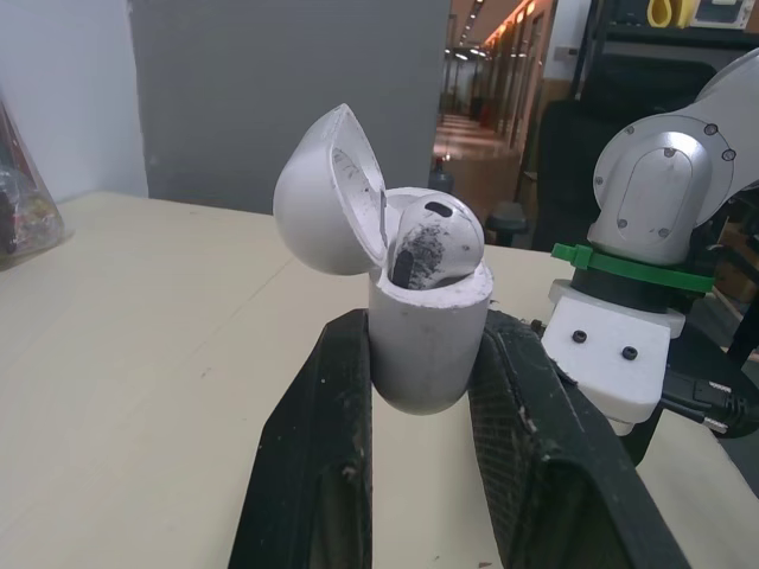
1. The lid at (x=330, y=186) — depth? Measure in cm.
6.7 cm.
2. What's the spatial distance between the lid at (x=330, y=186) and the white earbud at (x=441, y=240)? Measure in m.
My estimate is 0.019 m.
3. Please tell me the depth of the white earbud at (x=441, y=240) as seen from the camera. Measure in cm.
Depth: 7.2 cm.
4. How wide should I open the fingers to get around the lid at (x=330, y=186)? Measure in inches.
Somewhere near 0.7 in.
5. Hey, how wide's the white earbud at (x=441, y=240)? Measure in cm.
Something like 1.4 cm.
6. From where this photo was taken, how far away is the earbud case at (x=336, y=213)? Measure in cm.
Close to 6.8 cm.
